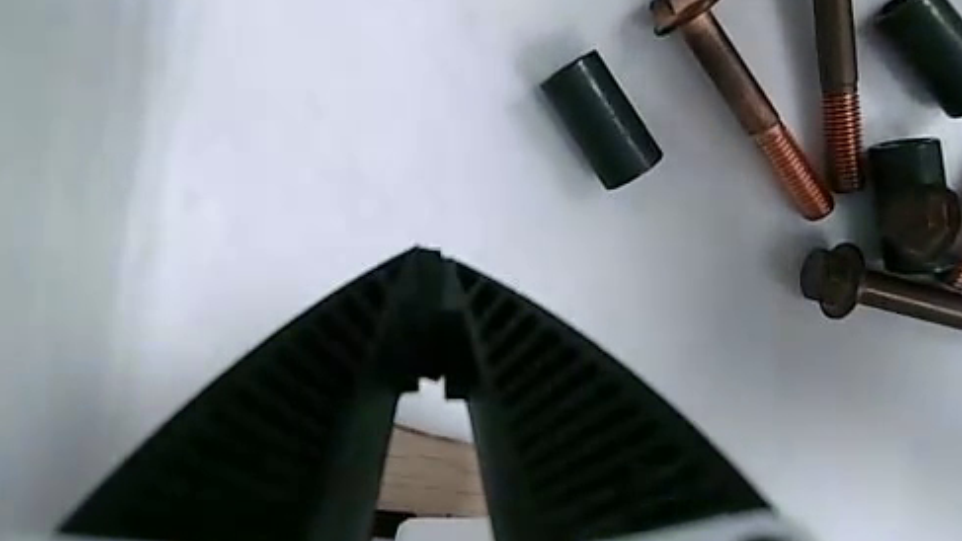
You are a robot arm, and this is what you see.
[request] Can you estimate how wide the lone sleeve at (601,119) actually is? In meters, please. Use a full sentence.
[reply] The lone sleeve at (601,119) measures 0.018 meters across.
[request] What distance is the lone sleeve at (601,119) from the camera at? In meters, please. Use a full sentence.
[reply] The lone sleeve at (601,119) appears at a camera distance of 0.224 meters.
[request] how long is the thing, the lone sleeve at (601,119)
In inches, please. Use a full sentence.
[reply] Taking its longest dimension, the lone sleeve at (601,119) measures about 1.3 inches.
